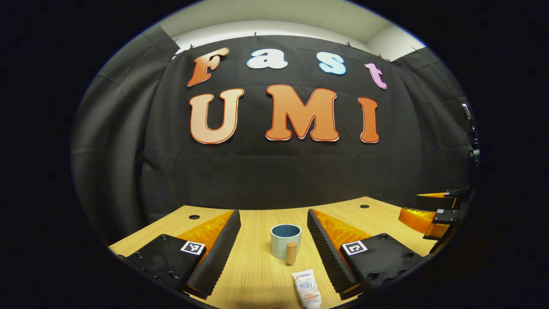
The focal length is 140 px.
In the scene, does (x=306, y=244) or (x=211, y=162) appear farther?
(x=211, y=162)

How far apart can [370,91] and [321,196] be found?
926mm

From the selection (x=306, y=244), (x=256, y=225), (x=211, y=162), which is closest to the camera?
(x=306, y=244)

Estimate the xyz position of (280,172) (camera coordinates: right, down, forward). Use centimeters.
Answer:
(3.2, 9.0, 71.6)

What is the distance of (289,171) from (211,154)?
0.435m

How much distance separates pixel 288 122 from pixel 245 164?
333 mm

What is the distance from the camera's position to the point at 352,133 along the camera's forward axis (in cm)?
71.4

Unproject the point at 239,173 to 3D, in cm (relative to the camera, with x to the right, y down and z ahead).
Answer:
(-18.4, 9.6, 70.6)

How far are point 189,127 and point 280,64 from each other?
27.99 inches

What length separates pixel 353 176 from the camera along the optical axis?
2.402 feet

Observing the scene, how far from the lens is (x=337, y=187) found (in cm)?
73.4

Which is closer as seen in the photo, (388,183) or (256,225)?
(256,225)

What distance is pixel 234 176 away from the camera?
2.315ft

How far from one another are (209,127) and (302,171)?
0.580 meters

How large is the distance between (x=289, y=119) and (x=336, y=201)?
611 millimetres

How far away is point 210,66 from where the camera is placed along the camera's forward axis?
650mm

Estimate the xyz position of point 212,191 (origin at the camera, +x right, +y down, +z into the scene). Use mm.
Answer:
(-354, 216, 704)

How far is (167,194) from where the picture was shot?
25.64 inches

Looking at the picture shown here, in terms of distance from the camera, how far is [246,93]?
67.7 centimetres

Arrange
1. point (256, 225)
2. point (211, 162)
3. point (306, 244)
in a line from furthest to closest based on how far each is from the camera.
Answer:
point (211, 162), point (256, 225), point (306, 244)

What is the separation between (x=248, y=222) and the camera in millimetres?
540

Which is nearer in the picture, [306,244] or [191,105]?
[306,244]

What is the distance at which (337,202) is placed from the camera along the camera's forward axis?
2.390 ft
